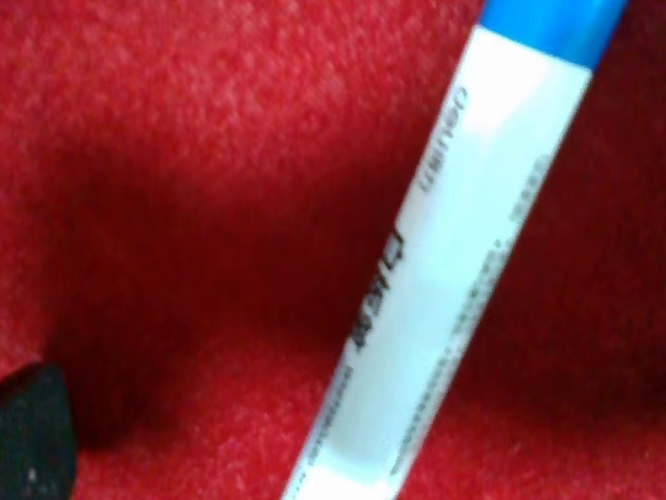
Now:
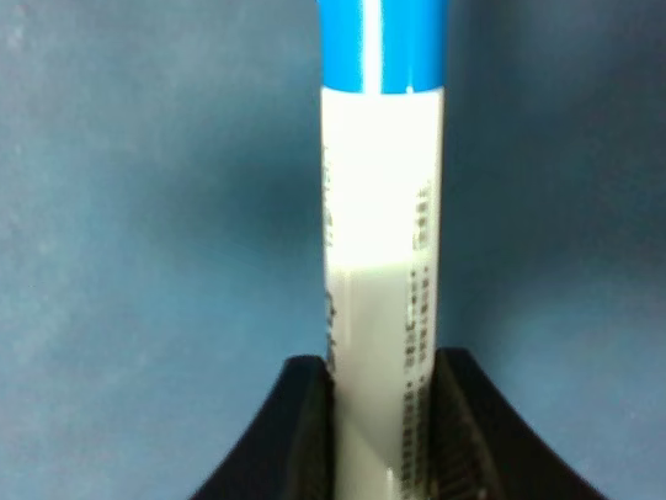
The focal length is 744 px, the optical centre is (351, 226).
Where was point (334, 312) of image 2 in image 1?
moved
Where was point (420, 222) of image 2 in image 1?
moved
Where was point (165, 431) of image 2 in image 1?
out of view
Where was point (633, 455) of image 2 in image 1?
out of view
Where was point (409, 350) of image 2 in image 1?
moved
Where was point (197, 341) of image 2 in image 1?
out of view
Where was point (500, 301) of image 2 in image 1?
out of view
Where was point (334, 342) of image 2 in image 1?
moved
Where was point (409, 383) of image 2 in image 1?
moved
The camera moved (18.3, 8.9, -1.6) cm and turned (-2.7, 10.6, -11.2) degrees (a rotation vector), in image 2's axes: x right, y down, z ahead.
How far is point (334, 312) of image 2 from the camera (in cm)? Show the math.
In image 1: it moved, so can't triangulate
Estimated depth ≈ 9.8 cm
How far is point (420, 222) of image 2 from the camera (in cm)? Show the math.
In image 1: it moved, so can't triangulate
Estimated depth ≈ 9.1 cm
